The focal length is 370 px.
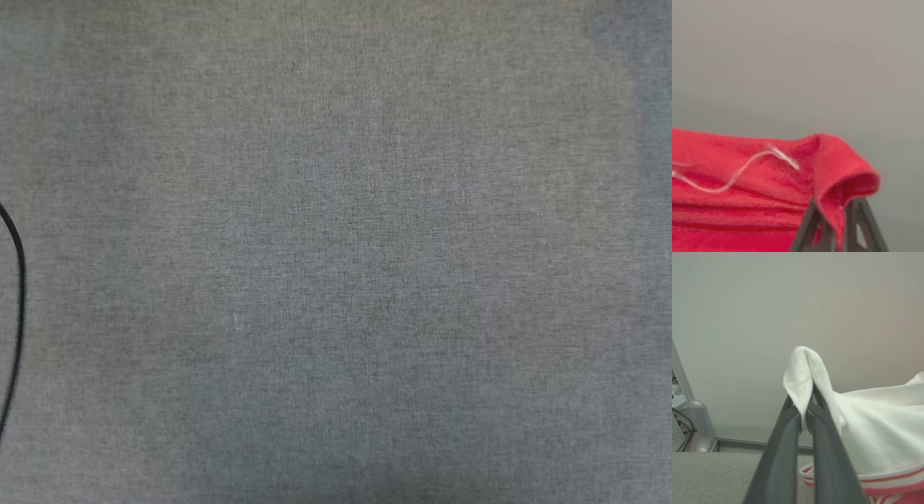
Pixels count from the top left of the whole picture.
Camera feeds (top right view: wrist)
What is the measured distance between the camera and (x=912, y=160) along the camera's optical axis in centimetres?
35.4

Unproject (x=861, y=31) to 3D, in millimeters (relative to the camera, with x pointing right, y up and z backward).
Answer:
(48, 71, -283)

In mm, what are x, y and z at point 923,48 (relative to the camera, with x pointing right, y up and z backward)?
(95, 59, -278)

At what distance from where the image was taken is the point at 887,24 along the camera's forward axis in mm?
275

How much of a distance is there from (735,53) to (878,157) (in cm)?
16.7

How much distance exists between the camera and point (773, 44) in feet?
1.020

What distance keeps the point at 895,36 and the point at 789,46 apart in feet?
0.278

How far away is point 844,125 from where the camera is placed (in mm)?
346

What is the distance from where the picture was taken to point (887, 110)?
1.060ft

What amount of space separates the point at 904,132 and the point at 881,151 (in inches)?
1.33

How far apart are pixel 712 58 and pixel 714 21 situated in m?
0.035

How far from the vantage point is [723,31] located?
1.036 ft

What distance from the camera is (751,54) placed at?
12.69 inches

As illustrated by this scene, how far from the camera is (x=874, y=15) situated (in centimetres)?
27.4

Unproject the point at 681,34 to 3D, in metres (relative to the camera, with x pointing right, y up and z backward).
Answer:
(-0.098, 0.077, -0.328)

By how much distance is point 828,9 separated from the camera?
0.281m
